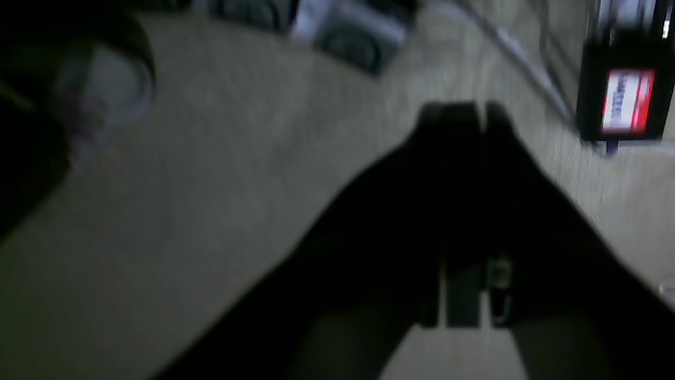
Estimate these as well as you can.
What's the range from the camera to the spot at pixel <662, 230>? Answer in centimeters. 77.7cm
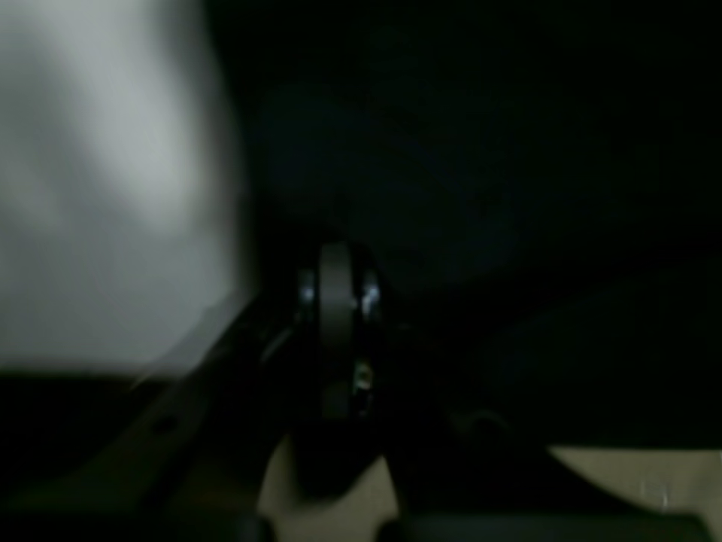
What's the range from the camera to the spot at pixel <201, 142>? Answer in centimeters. 12.7cm
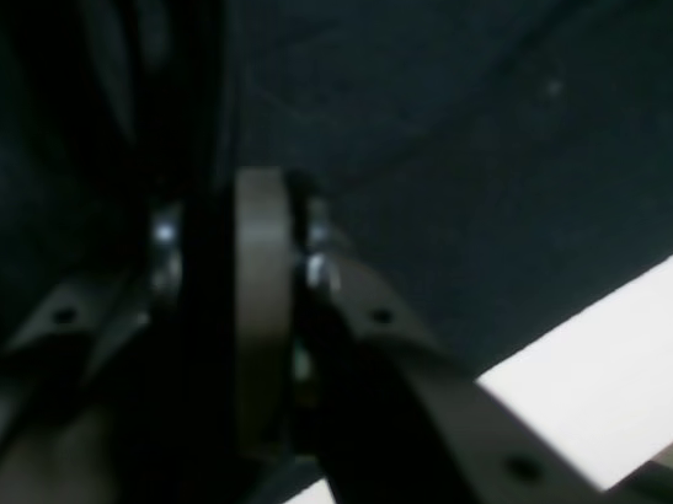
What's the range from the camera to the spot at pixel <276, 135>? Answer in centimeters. 15.9cm
